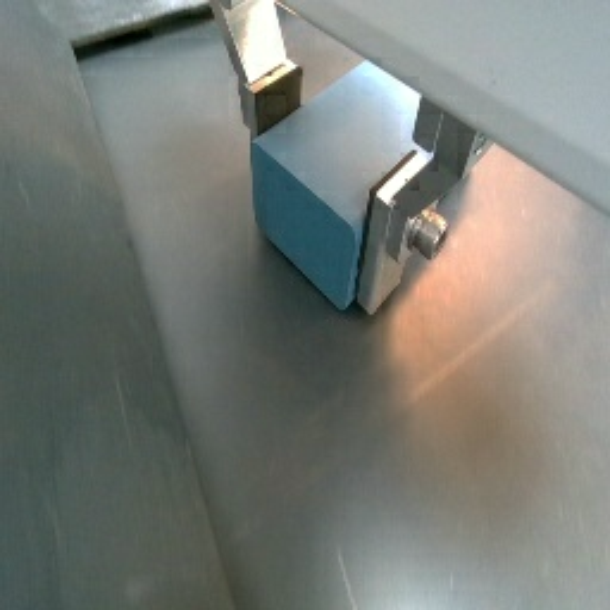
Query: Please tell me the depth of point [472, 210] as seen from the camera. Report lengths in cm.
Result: 16.8 cm
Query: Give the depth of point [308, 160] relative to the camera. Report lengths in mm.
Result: 125 mm
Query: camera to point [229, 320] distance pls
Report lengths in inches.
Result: 5.4 in
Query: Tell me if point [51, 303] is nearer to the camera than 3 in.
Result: No
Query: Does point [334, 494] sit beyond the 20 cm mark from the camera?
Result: No
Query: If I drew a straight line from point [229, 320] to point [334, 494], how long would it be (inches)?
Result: 2.4 in
